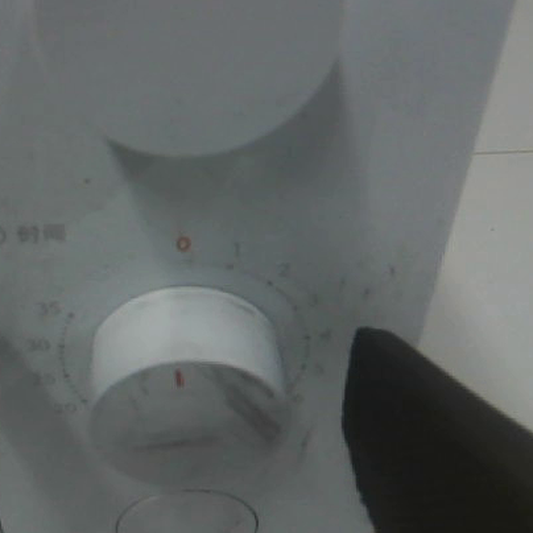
[request] In the image, does the numbered dial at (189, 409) appear up or down from the round button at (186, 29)?
[reply] down
[request] Would carrying the numbered dial to the round button move it farther from the camera or closer to the camera?
[reply] closer
[request] Considering only horizontal position, should the round button be moved right or left to be centred in the frame?
[reply] right
